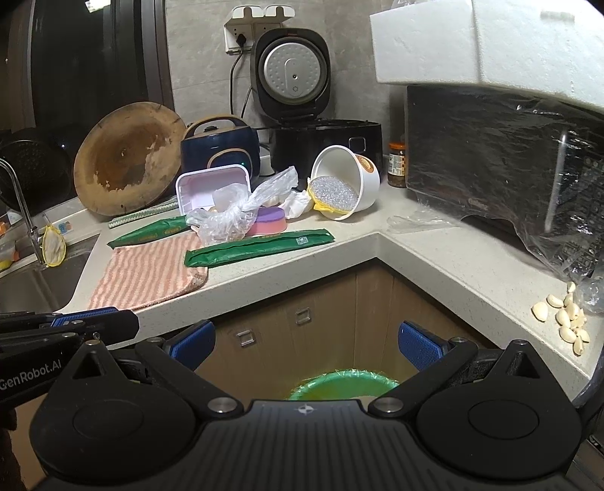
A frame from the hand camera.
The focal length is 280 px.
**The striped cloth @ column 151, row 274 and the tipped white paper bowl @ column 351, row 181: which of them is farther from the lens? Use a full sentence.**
Looking at the striped cloth @ column 151, row 274 and the tipped white paper bowl @ column 351, row 181, the one further back is the tipped white paper bowl.

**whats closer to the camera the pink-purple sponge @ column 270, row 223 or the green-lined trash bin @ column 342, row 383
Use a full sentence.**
Depth-wise, of the pink-purple sponge @ column 270, row 223 and the green-lined trash bin @ column 342, row 383, the nearer is the pink-purple sponge.

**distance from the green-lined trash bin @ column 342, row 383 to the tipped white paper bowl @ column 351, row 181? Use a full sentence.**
The Euclidean distance from the green-lined trash bin @ column 342, row 383 to the tipped white paper bowl @ column 351, row 181 measures 499mm.

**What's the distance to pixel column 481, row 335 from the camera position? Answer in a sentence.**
The distance from the camera to pixel column 481, row 335 comes out to 366mm.

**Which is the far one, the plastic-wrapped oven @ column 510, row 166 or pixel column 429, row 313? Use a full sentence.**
Of the plastic-wrapped oven @ column 510, row 166 and pixel column 429, row 313, the one farther from the camera is pixel column 429, row 313.

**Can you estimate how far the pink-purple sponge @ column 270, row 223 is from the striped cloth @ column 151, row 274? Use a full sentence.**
Measured in 3D, the distance from the striped cloth @ column 151, row 274 to the pink-purple sponge @ column 270, row 223 is 250mm.

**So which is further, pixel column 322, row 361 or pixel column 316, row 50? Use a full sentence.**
Depth comparison of pixel column 322, row 361 and pixel column 316, row 50: the farther is pixel column 316, row 50.

